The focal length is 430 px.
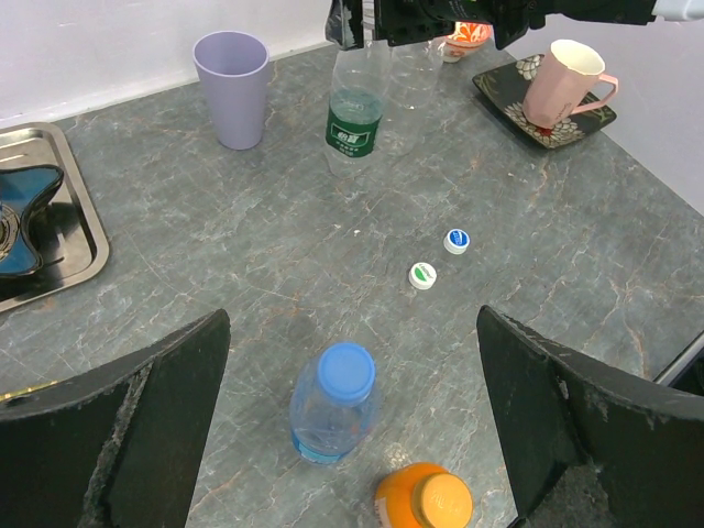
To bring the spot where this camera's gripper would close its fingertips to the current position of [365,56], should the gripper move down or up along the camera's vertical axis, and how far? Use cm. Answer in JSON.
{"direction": "up", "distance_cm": 23.6}

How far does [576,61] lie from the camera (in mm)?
633

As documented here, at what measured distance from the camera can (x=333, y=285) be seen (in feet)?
1.667

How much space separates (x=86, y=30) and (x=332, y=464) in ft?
1.971

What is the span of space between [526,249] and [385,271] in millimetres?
202

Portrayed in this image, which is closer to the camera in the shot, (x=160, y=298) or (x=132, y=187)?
(x=160, y=298)

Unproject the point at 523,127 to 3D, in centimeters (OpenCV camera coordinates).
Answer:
(26.2, -22.1, 68.2)

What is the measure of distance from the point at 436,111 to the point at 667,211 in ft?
1.283

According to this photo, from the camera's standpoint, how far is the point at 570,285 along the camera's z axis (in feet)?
1.835

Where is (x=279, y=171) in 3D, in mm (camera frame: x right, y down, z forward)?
(-107, -129, 585)

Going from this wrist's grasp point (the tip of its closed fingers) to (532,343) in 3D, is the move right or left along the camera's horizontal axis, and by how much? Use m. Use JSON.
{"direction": "right", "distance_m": 0.046}

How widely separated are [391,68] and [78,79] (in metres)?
0.424

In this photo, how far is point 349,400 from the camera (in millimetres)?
230

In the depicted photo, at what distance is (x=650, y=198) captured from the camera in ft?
2.192

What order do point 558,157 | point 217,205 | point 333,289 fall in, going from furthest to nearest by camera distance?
point 558,157
point 217,205
point 333,289

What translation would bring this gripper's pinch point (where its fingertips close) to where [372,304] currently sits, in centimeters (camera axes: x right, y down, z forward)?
(1.8, 2.6, 35.4)

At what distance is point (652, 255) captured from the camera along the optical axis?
607 millimetres

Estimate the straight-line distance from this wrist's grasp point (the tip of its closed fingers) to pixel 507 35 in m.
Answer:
0.257

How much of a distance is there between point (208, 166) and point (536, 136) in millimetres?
496

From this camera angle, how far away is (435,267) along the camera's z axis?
21.35 inches

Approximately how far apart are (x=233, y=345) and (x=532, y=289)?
370 mm

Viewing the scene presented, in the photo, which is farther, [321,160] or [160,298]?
[321,160]

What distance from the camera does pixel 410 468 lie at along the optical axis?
1.148 ft

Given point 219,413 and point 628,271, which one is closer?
point 219,413

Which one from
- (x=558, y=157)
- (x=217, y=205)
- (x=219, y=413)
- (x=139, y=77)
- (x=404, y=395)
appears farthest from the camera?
(x=558, y=157)

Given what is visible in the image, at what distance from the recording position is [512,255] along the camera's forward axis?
57.0cm

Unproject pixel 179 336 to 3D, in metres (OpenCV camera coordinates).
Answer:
(-0.048, 0.019, 0.115)
